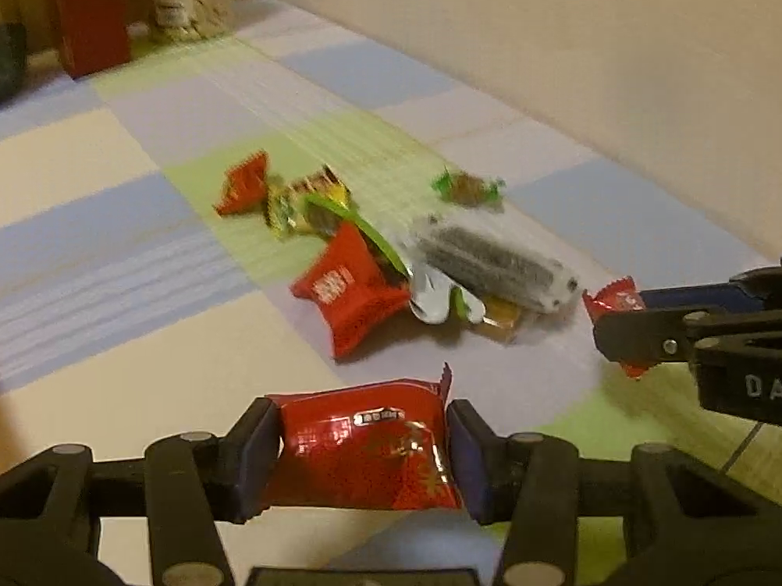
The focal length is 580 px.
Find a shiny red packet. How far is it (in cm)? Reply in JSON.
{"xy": [368, 446], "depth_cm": 14.1}
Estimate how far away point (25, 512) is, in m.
0.077
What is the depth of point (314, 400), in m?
0.150
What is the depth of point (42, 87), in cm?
51.3
